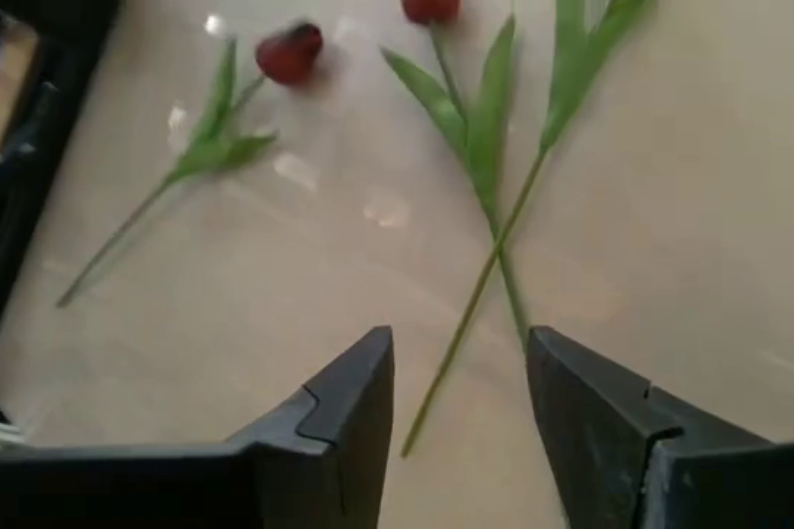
Q1. If the leaf located at (493,105) were packed so it is in the same image column as the maroon tulip located at (287,52), would that mean pushing it right?
A1. no

Q2. Mirror the photo across its vertical centre line. From the maroon tulip located at (287,52), which way is the leaf located at (493,105) now, left or right?
A2. left

